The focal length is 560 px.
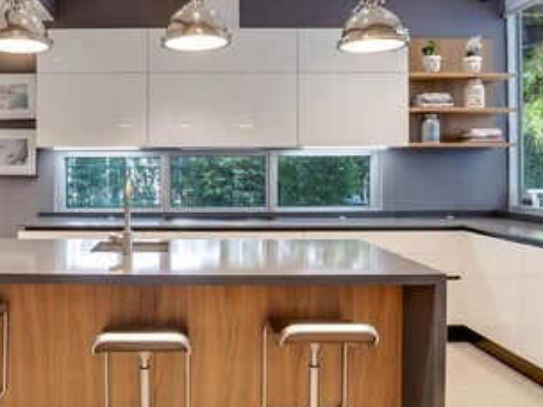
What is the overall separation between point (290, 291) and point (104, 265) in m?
0.78

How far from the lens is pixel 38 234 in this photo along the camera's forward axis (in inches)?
149

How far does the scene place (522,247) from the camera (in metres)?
3.79

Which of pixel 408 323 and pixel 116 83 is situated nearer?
pixel 408 323

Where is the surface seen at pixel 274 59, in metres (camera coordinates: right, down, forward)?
(0.01, -1.09, 4.21)

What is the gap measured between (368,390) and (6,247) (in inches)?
68.1

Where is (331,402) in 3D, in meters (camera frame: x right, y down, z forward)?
(0.23, 0.82, 2.56)

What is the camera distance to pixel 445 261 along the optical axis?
4.39 metres

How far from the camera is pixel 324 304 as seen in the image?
248cm

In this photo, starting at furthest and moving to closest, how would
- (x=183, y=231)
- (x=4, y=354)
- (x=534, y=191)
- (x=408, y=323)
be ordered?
(x=534, y=191) > (x=183, y=231) > (x=408, y=323) > (x=4, y=354)

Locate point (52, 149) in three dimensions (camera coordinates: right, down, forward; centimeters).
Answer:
(-174, -42, 421)

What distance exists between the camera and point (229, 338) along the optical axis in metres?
2.45

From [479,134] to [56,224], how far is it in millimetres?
3320

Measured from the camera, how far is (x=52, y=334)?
2.33 meters

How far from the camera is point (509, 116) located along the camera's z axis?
4945mm

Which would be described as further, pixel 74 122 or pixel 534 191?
pixel 534 191

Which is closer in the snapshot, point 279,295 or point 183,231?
point 279,295

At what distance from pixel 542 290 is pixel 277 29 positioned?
2403 millimetres

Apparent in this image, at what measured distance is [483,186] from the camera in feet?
16.5

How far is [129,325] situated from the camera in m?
2.36

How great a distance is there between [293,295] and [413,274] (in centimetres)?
51

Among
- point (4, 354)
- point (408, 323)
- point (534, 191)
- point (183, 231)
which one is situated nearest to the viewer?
point (4, 354)

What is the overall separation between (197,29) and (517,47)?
11.8 feet
